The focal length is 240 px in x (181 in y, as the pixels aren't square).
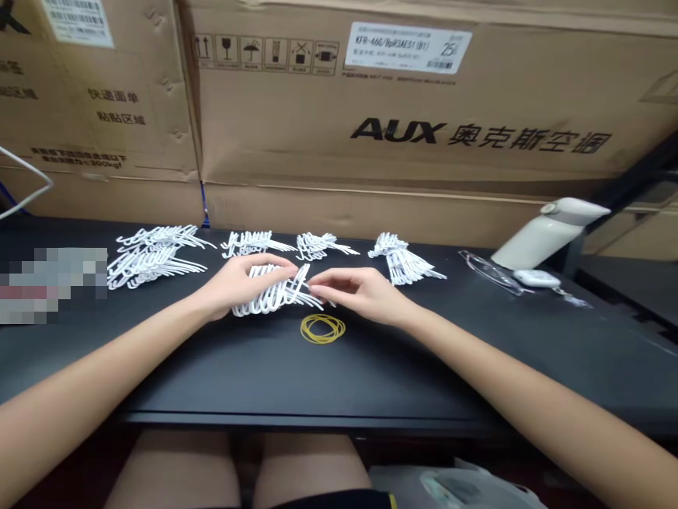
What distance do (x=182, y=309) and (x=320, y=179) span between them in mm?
356

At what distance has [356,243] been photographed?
0.52m

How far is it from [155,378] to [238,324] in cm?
11.0

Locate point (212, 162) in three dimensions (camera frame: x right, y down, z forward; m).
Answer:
(-0.211, -0.206, 0.377)

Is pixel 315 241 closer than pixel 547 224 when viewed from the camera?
Yes

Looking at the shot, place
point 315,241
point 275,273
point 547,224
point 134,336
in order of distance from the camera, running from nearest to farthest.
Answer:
point 134,336
point 275,273
point 315,241
point 547,224

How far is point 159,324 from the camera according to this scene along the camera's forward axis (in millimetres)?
191

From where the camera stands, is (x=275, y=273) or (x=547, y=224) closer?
(x=275, y=273)

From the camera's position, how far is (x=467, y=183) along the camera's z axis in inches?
19.81

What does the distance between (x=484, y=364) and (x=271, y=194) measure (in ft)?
1.39

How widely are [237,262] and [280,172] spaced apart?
0.25m

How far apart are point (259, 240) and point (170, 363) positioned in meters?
0.27

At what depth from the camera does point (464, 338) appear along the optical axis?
0.27 metres

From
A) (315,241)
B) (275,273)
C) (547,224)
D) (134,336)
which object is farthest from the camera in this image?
(547,224)

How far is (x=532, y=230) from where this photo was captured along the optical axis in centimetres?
52.3

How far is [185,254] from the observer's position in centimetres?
37.2

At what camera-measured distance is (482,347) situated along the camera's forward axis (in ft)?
0.86

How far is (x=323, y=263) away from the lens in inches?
17.12

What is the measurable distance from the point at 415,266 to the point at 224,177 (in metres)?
0.38

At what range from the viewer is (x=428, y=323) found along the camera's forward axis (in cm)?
27.0

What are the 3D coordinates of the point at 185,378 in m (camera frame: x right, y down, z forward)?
(-0.158, 0.171, 0.226)

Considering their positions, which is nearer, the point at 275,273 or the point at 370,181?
the point at 275,273

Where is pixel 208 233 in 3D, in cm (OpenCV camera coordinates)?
(-28.3, -6.2, 48.8)
